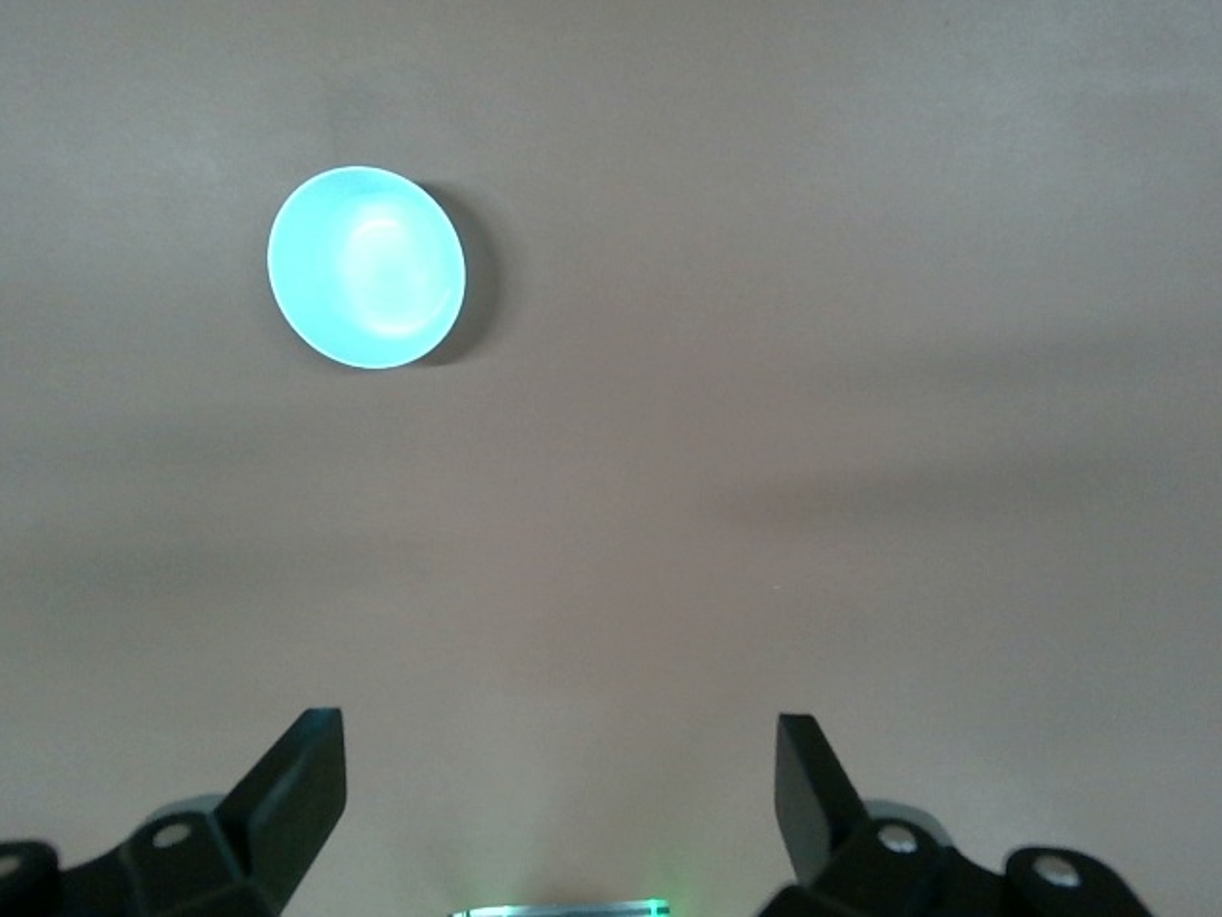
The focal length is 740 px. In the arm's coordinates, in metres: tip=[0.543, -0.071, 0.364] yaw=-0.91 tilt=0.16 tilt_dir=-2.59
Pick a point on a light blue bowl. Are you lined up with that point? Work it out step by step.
Light blue bowl: at (367, 264)
Going straight down, the gripper lands at: (603, 404)
Error right in the image ≈ -0.153 m
Error up in the image ≈ 0.096 m
Image right, in the arm's axes = (cos(yaw), sin(yaw)) = (cos(-0.91), sin(-0.91)) = (0.614, -0.790)
Image up, in the arm's axes = (-sin(yaw), cos(yaw)) = (0.790, 0.614)
Move = error right × image right + error up × image up = -0.153 × (0.614, -0.790) + 0.096 × (0.790, 0.614) = (-0.018, 0.180) m
Goal = tip + move = (0.543, -0.071) + (-0.018, 0.180) = (0.525, 0.109) m
Distance to move = √((-0.018)² + 0.180²) = 0.181 m
Lined up (within 0.02 m)? 0.181 ≥ 0.02, so no
